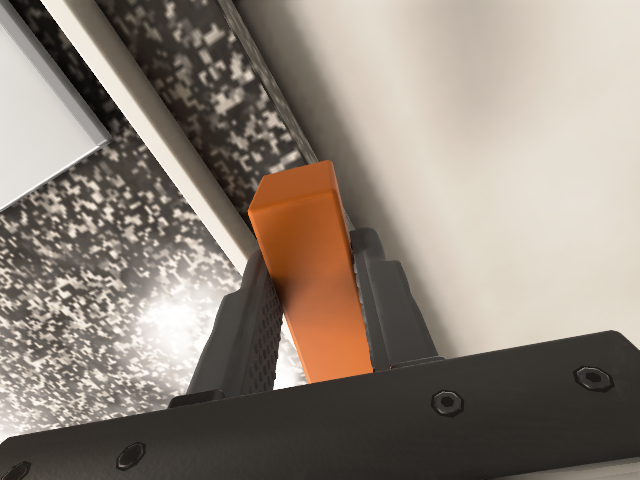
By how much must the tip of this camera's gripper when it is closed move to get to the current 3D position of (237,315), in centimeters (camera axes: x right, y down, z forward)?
(-2.3, 1.4, -4.2)

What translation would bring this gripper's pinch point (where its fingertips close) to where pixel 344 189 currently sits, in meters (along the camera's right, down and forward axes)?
(0.019, -0.045, 0.122)

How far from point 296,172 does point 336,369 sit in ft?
0.262

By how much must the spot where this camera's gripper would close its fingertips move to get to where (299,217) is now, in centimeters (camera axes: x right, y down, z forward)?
(-0.5, -1.5, -3.1)

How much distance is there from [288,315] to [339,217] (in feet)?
0.141

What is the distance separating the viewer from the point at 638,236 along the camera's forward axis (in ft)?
0.905

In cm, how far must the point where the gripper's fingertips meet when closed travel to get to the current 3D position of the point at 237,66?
12.7

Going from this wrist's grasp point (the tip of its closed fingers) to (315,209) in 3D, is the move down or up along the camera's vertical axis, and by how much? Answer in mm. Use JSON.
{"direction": "up", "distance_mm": 18}

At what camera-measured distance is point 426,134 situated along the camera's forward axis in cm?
25.2

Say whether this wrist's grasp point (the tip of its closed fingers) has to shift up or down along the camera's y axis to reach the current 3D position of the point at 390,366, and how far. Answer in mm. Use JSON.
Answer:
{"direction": "down", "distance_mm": 19}

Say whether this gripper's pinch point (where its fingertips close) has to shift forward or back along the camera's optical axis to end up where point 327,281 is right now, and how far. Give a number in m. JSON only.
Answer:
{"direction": "back", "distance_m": 0.021}

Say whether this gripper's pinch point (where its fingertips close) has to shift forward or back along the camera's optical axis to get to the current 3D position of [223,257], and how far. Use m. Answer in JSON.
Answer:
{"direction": "forward", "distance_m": 0.117}

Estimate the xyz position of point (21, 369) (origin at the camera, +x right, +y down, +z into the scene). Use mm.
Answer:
(-274, 119, 343)

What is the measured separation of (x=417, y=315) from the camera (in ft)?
0.305

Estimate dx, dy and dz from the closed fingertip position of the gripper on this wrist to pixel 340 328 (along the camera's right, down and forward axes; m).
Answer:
(0.009, 0.025, -0.012)

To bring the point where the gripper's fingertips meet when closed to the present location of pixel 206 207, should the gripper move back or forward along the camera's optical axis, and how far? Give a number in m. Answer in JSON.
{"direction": "forward", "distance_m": 0.071}

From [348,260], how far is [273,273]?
2.6 centimetres

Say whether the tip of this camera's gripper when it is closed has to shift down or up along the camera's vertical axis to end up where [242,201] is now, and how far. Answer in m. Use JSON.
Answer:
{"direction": "up", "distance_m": 0.033}

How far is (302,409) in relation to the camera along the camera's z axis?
60 mm

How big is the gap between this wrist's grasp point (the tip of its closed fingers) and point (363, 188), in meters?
0.134
